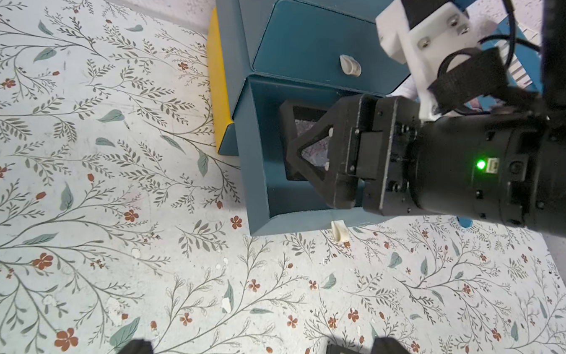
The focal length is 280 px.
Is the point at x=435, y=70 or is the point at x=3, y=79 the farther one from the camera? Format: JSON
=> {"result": "point at x=3, y=79"}
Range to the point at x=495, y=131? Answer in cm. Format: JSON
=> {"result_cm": 16.0}
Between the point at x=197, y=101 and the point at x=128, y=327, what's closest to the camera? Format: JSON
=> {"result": "point at x=128, y=327"}
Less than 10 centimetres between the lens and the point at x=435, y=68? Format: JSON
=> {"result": false}
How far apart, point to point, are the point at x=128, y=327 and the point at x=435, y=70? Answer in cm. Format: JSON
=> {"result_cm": 33.9}
